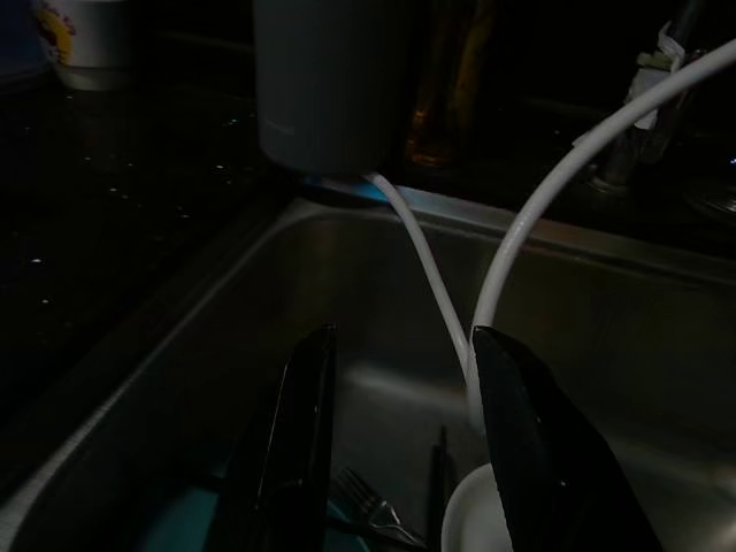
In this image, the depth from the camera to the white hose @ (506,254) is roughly 25.5cm.
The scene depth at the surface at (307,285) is 39.3cm.
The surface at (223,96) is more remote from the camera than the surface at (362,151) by 13.5cm.
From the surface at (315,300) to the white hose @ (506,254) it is 19.7cm.
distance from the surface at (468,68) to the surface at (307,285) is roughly 21.7cm
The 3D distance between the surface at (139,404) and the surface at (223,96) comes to 37.3cm.
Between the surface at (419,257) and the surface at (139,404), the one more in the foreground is the surface at (139,404).
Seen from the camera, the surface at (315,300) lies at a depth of 40.7cm.
